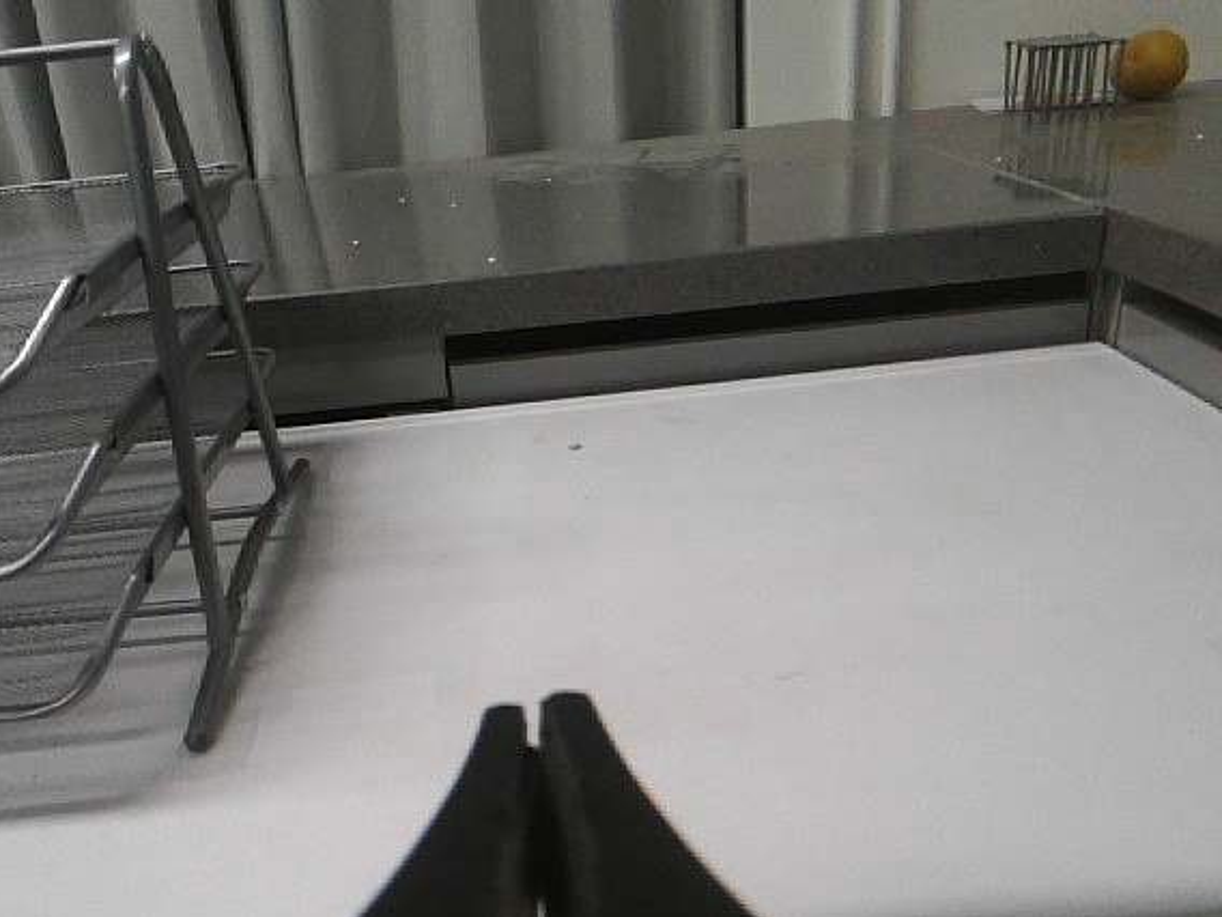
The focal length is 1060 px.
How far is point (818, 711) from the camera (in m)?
0.42
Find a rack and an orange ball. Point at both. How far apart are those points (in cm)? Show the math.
Rack: pixel (168, 323), depth ~ 44.5 cm
Orange ball: pixel (1147, 61), depth ~ 115.8 cm
Difference across the image ~ 91.3 cm
Depth difference = 115.8 - 44.5 = 71.3 cm
Straight-line distance = sqrt(difference across the image**2 + depth difference**2) = sqrt(91.3**2 + 71.3**2) = 115.8 cm
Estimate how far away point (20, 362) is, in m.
0.36
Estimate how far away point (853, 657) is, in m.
0.45
